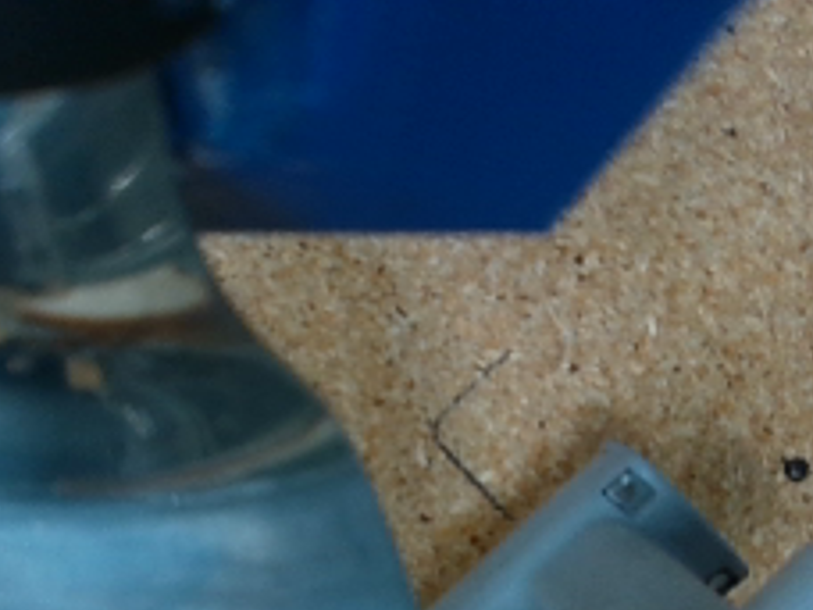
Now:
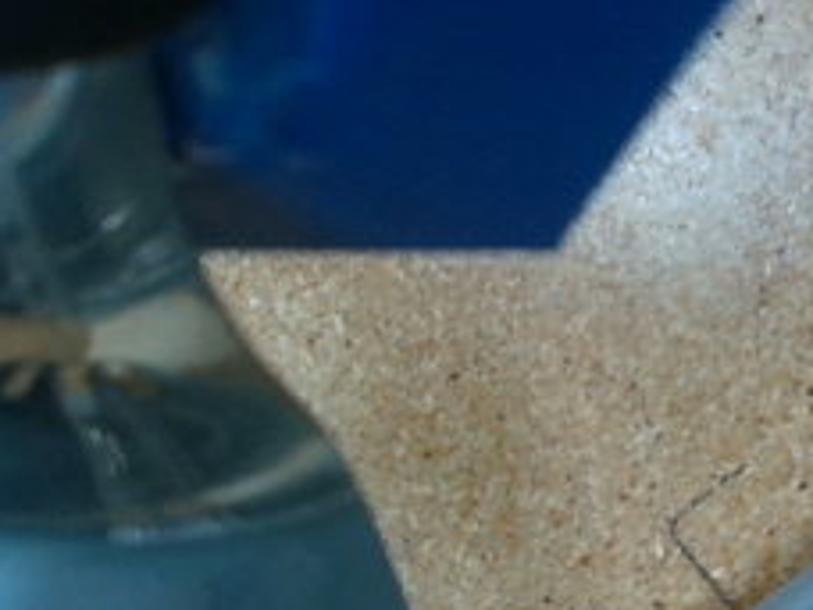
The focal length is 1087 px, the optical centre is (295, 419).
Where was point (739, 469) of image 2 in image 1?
[504, 356]
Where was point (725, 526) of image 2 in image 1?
[492, 422]
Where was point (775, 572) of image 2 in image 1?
[548, 468]
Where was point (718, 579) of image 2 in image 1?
[487, 483]
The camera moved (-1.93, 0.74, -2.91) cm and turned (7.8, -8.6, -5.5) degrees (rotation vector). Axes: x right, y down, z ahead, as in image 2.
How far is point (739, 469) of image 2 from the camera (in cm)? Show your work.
In image 1: (504, 356)
Lens distortion: small
Without the rotation = (504, 356) rotated by (-7.8, 8.6, 5.5) degrees = (679, 534)
Disparity in y = 534 - 469 = 65 px
Pixels from centre = 534 - 419 = 115 px
Depth = (focal length * move down - pixels from centre * move ahead) / disparity = (1087 * 0.74 - 115 * (-2.91)) / 65 = (804.38 - (-334.65)) / 65 = 1139.03 / 65 = 17.5 cm
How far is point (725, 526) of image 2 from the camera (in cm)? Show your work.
In image 1: (492, 422)
Lens distortion: small
Without the rotation = (492, 422) rotated by (-7.8, 8.6, 5.5) degrees = (661, 602)
Disparity in y = 602 - 526 = 76 px
Pixels from centre = 602 - 419 = 183 px
Depth = (focal length * move down - pixels from centre * move ahead) / disparity = (1087 * 0.74 - 183 * (-2.91)) / 76 = (804.38 - (-532.53)) / 76 = 1336.91 / 76 = 17.6 cm
